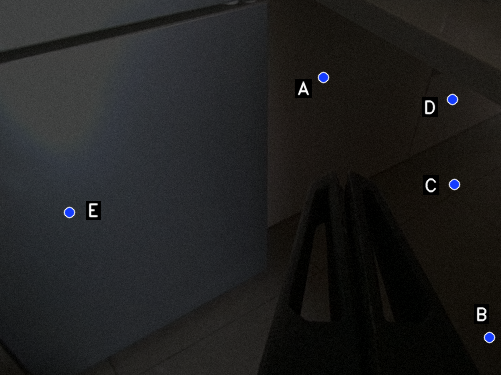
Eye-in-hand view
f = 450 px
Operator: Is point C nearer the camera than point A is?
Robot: no
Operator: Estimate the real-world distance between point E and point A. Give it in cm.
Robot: Close to 62.6 centimetres.
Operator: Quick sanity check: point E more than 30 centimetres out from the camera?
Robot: yes
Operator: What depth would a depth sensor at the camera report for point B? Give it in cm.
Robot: The depth is 111.0 centimetres.
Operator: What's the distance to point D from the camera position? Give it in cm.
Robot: 141.7 centimetres, roughly.
